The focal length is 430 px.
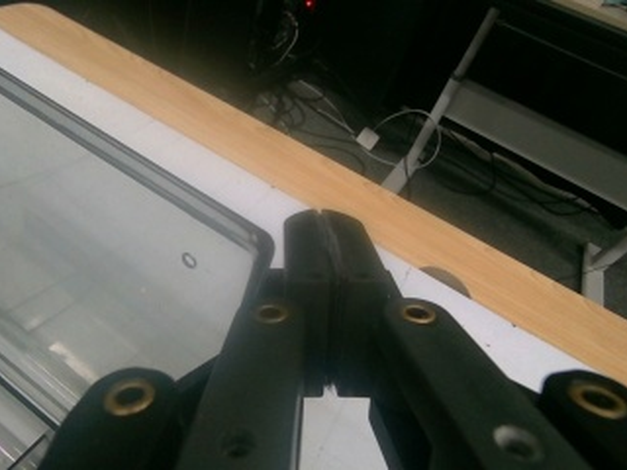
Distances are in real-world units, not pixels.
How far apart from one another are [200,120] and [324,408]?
0.29 metres

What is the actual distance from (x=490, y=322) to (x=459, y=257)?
0.08 metres

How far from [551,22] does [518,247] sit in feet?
2.82

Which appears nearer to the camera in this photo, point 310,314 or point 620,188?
point 310,314

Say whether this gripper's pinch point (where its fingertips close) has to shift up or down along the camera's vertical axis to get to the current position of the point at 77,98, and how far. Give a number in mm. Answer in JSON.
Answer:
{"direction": "up", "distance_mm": 123}

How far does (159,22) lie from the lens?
52.24 inches

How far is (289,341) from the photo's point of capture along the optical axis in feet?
0.22

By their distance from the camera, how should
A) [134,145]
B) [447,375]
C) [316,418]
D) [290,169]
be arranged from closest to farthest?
[447,375] < [316,418] < [134,145] < [290,169]

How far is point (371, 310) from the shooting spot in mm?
82

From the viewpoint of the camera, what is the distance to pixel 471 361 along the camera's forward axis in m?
0.06

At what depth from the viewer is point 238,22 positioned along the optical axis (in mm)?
1468

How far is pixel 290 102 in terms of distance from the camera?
5.948ft

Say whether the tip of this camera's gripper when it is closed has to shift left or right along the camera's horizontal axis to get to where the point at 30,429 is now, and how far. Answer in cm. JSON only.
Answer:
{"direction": "left", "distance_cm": 12.3}

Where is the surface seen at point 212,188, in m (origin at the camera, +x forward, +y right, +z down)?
(0.312, -0.075, -0.034)

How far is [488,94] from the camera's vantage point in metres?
1.42

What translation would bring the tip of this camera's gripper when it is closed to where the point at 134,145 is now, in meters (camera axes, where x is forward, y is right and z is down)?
(0.208, -0.141, -0.078)

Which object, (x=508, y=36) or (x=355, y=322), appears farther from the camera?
(x=508, y=36)

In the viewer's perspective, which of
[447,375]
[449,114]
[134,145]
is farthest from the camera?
[449,114]

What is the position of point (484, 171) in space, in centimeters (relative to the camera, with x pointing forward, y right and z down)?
(178.4, 69.5, -26.0)

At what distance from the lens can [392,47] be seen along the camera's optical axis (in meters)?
1.47

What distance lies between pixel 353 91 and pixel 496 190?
26.93 inches

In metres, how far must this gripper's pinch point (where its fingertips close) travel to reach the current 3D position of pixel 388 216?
0.27

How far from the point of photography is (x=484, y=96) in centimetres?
142.7

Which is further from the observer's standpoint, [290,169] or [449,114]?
[449,114]

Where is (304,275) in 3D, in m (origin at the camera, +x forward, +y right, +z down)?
(0.083, -0.002, 0.008)

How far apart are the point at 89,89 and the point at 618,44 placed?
0.87 meters

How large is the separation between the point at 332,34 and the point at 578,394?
1.89 meters
